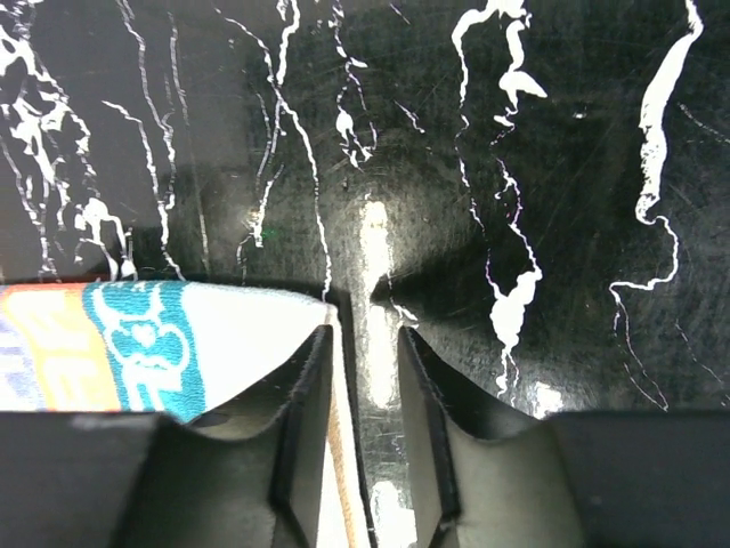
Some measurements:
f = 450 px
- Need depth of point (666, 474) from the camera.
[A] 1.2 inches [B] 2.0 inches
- [A] 1.2 inches
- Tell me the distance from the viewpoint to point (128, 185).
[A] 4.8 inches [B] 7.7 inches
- [B] 7.7 inches
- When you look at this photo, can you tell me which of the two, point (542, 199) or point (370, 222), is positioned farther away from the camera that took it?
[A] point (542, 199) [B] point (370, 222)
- [B] point (370, 222)
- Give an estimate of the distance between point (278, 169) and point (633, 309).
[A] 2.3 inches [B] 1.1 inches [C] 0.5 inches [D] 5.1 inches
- [D] 5.1 inches
